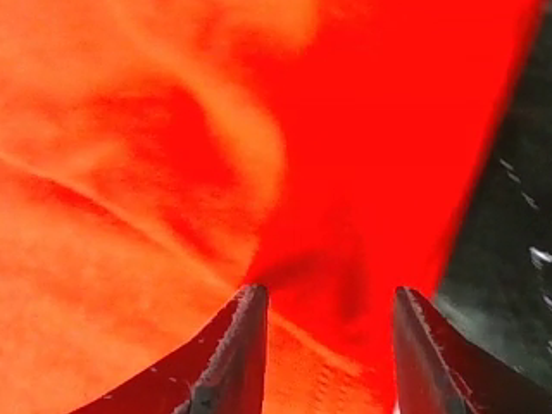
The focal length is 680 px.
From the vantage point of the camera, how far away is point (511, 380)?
0.090 metres

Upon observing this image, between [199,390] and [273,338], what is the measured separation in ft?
0.281

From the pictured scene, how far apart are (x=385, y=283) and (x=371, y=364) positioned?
23 millimetres

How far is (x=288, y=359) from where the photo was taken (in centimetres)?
17.6

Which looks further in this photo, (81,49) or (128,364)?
(128,364)

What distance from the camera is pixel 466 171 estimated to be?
0.149m

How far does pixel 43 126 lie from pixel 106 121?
19mm

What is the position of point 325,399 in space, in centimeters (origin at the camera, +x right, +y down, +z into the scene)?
(1.3, 5.0, 17.5)

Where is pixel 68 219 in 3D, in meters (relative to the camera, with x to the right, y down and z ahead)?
(-0.056, 0.004, 0.190)

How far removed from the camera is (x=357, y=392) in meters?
0.172

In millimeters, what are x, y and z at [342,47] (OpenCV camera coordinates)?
(15, -35, 147)

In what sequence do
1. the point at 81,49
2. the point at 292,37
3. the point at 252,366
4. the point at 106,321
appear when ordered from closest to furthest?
the point at 252,366
the point at 292,37
the point at 81,49
the point at 106,321

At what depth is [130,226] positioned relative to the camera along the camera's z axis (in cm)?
18.1

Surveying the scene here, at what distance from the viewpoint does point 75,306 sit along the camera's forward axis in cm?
19.6

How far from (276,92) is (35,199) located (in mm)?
80

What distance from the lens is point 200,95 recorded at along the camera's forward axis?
0.524ft

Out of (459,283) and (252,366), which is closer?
(252,366)

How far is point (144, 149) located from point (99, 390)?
2.99 inches

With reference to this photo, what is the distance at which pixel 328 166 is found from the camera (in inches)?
6.08

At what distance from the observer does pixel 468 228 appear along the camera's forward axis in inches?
6.12

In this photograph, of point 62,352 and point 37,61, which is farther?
point 62,352

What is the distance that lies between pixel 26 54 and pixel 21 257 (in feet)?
0.189

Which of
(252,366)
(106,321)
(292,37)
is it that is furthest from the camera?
(106,321)
